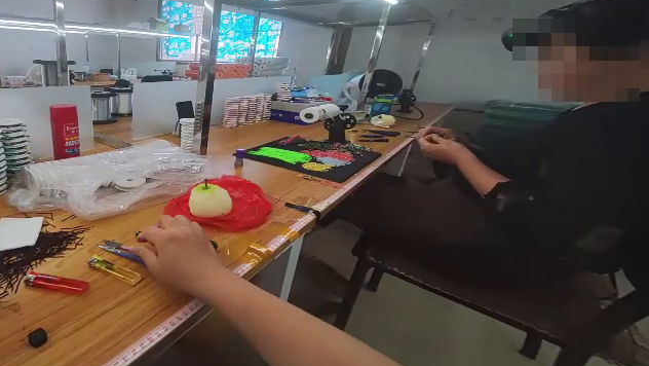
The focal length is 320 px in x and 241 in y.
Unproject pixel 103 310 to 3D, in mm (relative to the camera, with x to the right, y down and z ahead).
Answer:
(-230, 195, 339)

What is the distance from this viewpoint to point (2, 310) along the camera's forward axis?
29.1 centimetres

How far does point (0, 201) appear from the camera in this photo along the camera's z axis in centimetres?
42.4

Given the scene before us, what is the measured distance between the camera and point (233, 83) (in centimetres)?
150.2

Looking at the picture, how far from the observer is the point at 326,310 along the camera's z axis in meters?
1.379

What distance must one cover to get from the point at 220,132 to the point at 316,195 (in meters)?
0.923

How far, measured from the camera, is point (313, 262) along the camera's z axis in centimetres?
155.6

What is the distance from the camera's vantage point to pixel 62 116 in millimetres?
576

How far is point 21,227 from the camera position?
1.299ft

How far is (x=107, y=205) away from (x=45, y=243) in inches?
4.74

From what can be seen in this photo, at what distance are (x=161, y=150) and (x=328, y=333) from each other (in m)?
0.525

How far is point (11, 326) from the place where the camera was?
28.0 centimetres

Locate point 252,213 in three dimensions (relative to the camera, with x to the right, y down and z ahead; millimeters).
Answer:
(-119, 76, 608)

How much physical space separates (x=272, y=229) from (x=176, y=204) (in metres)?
0.175

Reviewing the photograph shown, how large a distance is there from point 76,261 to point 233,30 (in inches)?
167.87

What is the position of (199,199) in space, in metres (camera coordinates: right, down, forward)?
(-0.195, 0.047, 0.544)

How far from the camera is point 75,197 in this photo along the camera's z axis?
443 mm
